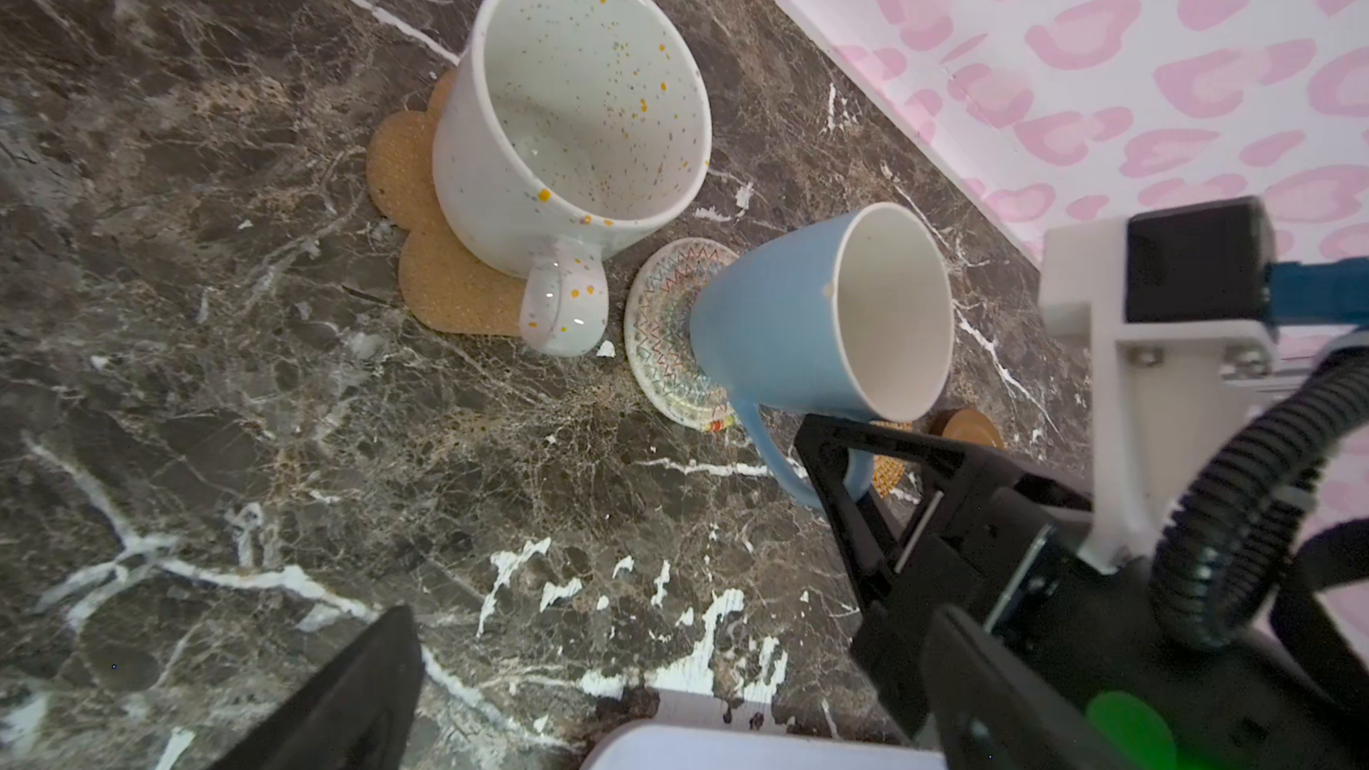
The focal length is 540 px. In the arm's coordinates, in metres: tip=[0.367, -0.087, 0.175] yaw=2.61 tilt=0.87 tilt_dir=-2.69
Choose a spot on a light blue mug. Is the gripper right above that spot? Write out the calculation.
Light blue mug: pixel (824, 322)
Spot straight below the gripper: (446, 536)
Offset right in the image ≈ 0.098 m
Offset up in the image ≈ 0.075 m
Image right, in the arm's axes = (cos(yaw), sin(yaw)) = (cos(2.61), sin(2.61)) = (-0.862, 0.507)
Image up, in the arm's axes = (-sin(yaw), cos(yaw)) = (-0.507, -0.862)
Move = offset right × image right + offset up × image up = 0.098 × (-0.862, 0.507) + 0.075 × (-0.507, -0.862) = (-0.123, -0.015) m
New position = tip + move = (0.367, -0.087) + (-0.123, -0.015) = (0.244, -0.102) m
Length of the move = √((-0.123)² + (-0.015)²) = 0.124 m
Lined up (within 0.02 m)? 0.124 ≥ 0.02, so no
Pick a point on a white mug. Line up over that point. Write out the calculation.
White mug: pixel (573, 125)
Spot straight below the gripper: (446, 536)
Offset right in the image ≈ 0.037 m
Offset up in the image ≈ 0.178 m
Image right, in the arm's axes = (cos(yaw), sin(yaw)) = (cos(2.61), sin(2.61)) = (-0.862, 0.507)
Image up, in the arm's axes = (-sin(yaw), cos(yaw)) = (-0.507, -0.862)
Move = offset right × image right + offset up × image up = 0.037 × (-0.862, 0.507) + 0.178 × (-0.507, -0.862) = (-0.122, -0.135) m
New position = tip + move = (0.367, -0.087) + (-0.122, -0.135) = (0.245, -0.222) m
Length of the move = √((-0.122)² + (-0.135)²) = 0.182 m
Lined up before the move (within 0.02 m)? 0.182 ≥ 0.02, so no
